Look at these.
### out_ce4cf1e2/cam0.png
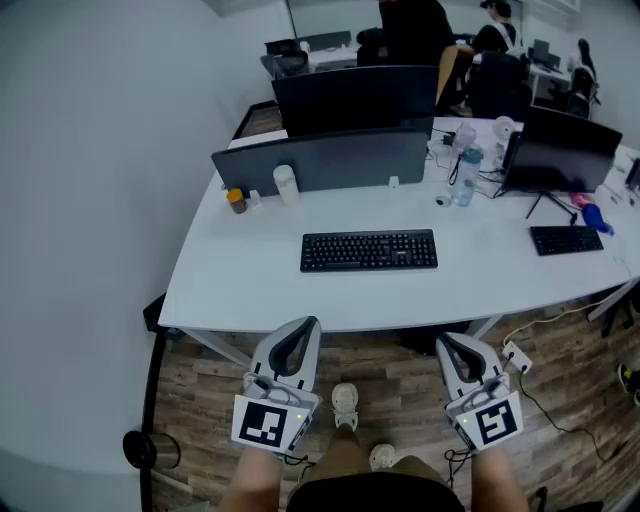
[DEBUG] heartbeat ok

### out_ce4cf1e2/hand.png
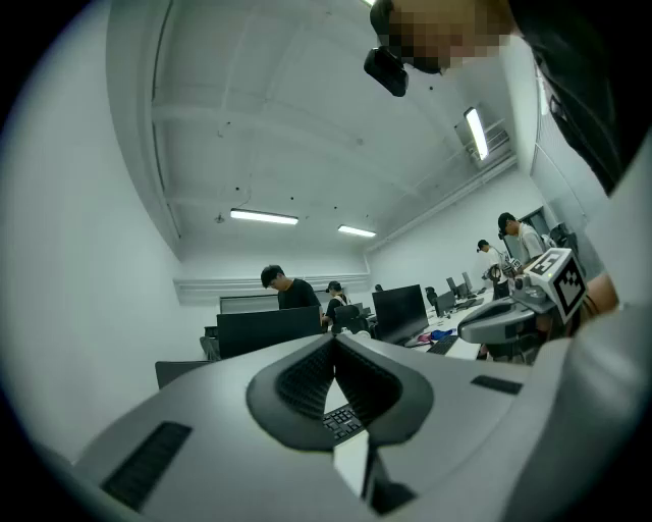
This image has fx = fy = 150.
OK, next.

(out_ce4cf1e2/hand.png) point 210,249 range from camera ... 3.0 metres
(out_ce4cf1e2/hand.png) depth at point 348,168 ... 2.6 metres
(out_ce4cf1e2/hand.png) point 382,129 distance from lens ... 2.0 metres
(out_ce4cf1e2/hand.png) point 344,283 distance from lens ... 4.5 metres
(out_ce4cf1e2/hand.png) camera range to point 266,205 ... 3.0 metres
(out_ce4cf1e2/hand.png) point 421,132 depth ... 2.0 metres
